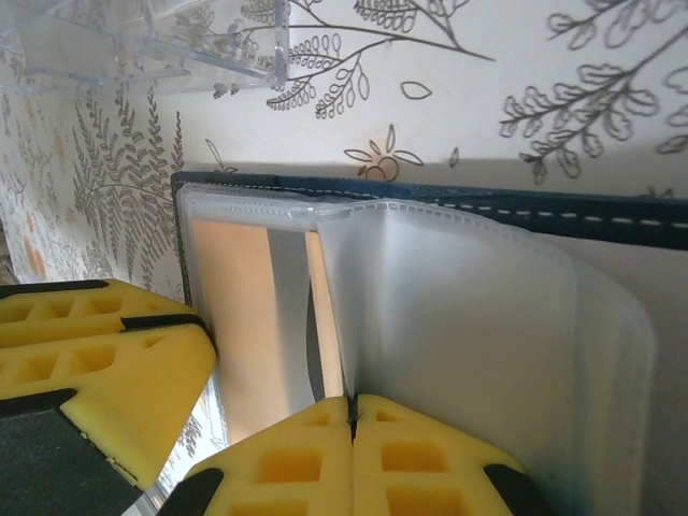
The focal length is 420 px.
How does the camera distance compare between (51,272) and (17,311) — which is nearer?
(17,311)

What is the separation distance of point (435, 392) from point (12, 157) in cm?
42.8

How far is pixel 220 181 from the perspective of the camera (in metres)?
0.128

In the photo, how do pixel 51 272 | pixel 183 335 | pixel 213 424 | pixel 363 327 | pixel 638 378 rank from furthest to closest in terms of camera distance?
1. pixel 51 272
2. pixel 213 424
3. pixel 183 335
4. pixel 363 327
5. pixel 638 378

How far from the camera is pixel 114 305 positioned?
0.132 meters

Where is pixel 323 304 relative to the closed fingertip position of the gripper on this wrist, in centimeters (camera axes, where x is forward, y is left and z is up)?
(0.3, 0.7, 2.5)

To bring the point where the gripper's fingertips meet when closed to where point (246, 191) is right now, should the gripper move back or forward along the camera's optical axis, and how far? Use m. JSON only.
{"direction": "forward", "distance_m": 0.019}

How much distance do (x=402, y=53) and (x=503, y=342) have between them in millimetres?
54

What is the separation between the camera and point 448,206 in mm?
75

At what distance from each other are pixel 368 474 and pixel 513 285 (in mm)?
37

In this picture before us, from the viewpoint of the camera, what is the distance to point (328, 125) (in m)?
0.092

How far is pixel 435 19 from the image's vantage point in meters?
0.070

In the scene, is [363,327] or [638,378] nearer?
[638,378]

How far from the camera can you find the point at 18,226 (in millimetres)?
418

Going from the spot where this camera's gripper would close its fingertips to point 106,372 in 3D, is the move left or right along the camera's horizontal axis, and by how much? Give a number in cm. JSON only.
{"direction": "left", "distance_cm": 6.0}

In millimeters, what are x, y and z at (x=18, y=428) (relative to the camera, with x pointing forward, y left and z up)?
(89, 70, -36)

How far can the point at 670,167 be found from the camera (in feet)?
0.174

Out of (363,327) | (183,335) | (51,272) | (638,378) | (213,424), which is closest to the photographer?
(638,378)

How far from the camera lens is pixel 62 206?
275mm

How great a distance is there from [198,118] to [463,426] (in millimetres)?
114

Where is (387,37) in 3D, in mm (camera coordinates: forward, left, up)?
(77, -7, 41)

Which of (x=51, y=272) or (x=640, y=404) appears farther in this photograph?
(x=51, y=272)

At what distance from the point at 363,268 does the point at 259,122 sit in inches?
2.01

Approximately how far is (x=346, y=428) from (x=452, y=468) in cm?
2.0

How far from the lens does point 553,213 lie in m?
0.064

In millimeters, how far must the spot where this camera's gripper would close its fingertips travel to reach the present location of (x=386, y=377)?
12

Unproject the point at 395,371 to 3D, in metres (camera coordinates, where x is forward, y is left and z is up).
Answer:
(0.089, -0.010, -0.024)
